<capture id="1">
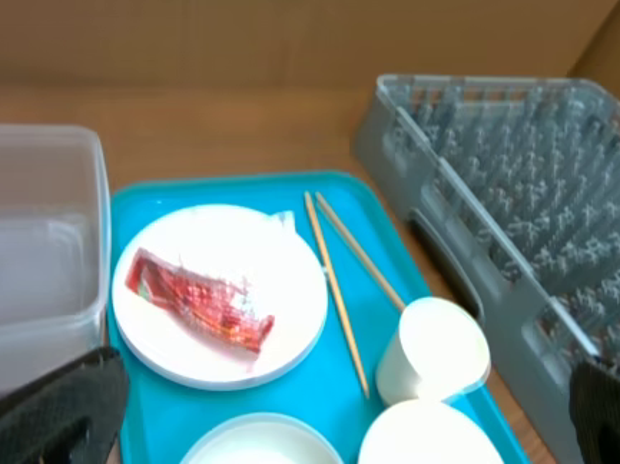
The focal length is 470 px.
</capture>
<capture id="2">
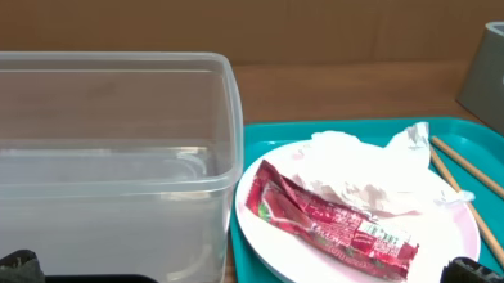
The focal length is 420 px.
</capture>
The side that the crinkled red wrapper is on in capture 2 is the right.
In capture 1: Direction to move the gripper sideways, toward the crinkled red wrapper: left.
